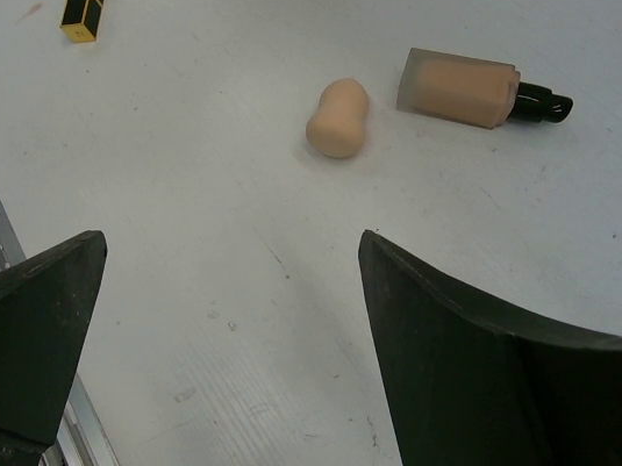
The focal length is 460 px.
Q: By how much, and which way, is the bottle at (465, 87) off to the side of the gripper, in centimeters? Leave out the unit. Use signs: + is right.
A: +13.9
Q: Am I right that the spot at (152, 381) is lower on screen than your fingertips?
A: yes
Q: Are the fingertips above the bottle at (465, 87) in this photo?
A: no
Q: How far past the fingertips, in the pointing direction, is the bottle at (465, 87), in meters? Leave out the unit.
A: 0.149
